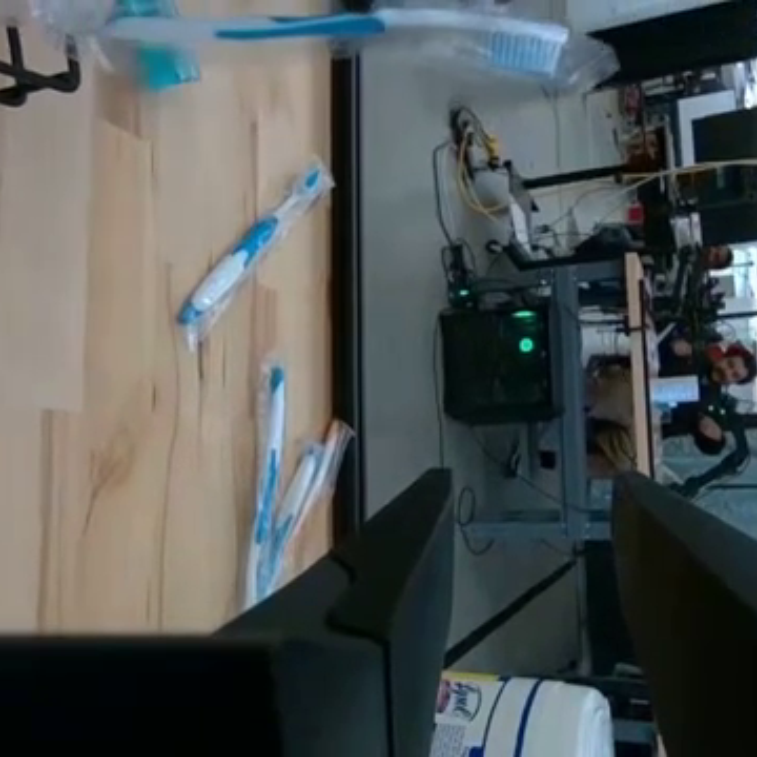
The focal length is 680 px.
**Please report the left/right offset of the toothbrush @ (209, 297) from the gripper.**
For the toothbrush @ (209, 297): 16.5 cm left.

**I'd like the distance from the camera to the toothbrush @ (209, 297).**
Close to 40.4 cm.

